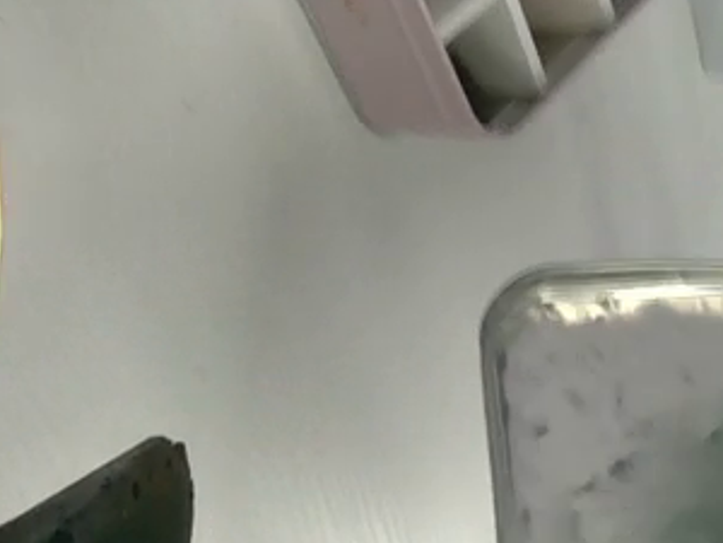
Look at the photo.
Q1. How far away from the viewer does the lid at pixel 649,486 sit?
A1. It's about 23.9 centimetres away.

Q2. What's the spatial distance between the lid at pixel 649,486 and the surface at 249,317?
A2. Estimated: 17.1 centimetres.

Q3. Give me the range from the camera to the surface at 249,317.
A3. I'd say 36.9 centimetres.

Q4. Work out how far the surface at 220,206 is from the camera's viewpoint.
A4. About 35.5 centimetres from the camera.

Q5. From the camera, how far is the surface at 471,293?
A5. It's roughly 44.3 centimetres from the lens.

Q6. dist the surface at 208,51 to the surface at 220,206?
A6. About 5.0 centimetres apart.

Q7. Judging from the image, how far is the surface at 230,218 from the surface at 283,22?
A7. Looks like 6.9 centimetres.

